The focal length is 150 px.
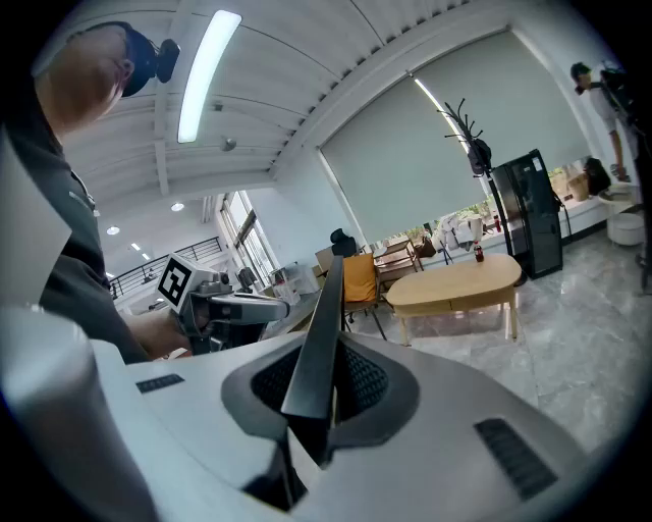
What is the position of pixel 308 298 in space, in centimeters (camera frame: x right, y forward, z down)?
(-36.2, 293.6, 79.5)

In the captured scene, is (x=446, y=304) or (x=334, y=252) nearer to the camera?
(x=446, y=304)

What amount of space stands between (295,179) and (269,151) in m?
0.680

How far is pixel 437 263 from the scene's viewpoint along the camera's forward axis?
65.53 inches

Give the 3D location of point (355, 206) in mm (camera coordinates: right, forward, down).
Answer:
(442, 2328, -796)

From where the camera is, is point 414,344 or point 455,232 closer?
point 414,344

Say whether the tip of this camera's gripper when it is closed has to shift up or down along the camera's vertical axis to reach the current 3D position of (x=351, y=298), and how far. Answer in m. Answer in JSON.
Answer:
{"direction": "down", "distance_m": 0.376}

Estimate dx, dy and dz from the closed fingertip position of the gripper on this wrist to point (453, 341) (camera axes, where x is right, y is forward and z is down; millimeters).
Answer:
(980, 792, 588)

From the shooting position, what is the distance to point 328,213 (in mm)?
2415

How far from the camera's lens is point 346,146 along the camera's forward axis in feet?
6.606

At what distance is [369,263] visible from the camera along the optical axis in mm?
1544

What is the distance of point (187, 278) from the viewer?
16.2 cm

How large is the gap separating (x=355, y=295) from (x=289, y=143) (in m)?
2.576

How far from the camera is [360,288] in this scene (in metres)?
1.566

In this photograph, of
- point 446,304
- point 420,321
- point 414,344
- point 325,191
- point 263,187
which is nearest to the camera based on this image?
point 446,304

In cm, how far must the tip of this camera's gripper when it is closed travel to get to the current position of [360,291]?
150.8

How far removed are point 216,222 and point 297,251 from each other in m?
5.659

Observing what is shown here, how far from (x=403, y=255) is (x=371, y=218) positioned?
2.360ft

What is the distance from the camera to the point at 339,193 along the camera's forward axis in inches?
90.76

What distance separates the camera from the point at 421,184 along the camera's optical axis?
1638 millimetres

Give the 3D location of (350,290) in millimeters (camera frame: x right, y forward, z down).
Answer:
(260, 1627, 352)

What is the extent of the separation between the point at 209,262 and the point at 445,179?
7.924 meters

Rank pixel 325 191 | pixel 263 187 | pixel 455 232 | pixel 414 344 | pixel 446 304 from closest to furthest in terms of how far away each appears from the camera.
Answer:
1. pixel 446 304
2. pixel 414 344
3. pixel 455 232
4. pixel 325 191
5. pixel 263 187

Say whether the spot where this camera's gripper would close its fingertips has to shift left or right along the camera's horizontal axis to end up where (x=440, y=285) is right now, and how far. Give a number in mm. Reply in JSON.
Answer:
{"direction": "right", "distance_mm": 818}

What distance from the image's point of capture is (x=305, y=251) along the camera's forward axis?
10.099 feet

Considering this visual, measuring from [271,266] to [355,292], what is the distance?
3.739 meters
